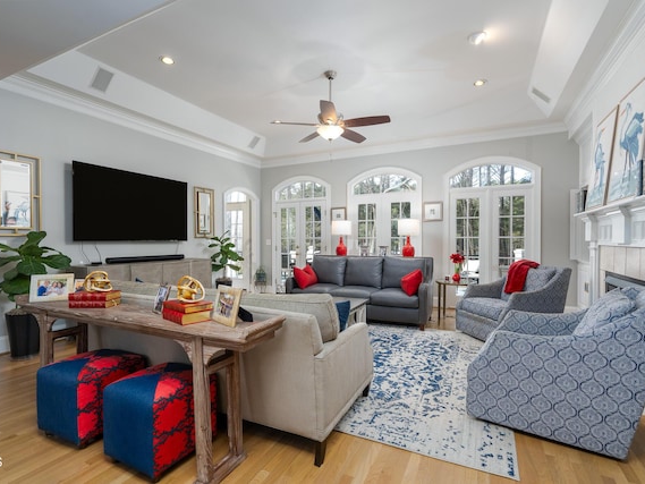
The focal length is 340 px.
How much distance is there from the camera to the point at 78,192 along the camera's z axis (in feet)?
14.0

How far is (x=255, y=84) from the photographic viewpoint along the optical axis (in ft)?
14.8

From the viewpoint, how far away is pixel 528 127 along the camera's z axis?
205 inches

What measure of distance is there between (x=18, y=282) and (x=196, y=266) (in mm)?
2212

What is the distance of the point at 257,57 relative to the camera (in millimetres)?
3837

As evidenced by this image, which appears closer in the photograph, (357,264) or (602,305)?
(602,305)

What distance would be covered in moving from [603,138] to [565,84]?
899 millimetres

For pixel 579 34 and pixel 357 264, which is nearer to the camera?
pixel 579 34

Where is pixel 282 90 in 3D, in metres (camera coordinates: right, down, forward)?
(-0.54, -2.06, 4.67)

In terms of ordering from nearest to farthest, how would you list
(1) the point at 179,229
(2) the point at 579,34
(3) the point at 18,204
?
1. (2) the point at 579,34
2. (3) the point at 18,204
3. (1) the point at 179,229

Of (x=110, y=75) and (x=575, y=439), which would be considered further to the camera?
(x=110, y=75)

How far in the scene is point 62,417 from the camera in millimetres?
2049

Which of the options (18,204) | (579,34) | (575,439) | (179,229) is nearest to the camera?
(575,439)

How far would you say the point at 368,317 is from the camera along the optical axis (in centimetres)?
486

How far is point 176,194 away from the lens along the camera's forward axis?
5.53 meters

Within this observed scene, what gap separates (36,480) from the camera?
179 centimetres

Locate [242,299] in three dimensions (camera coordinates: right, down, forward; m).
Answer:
(-0.49, 0.35, 2.10)

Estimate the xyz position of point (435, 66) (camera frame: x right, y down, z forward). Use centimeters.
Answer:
(133, -206, 400)

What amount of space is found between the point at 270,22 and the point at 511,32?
235 cm

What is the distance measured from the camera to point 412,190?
6159mm

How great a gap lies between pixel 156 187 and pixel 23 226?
68.5 inches

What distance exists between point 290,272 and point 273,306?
17.6 feet

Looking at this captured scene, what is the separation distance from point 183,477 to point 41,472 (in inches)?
30.2
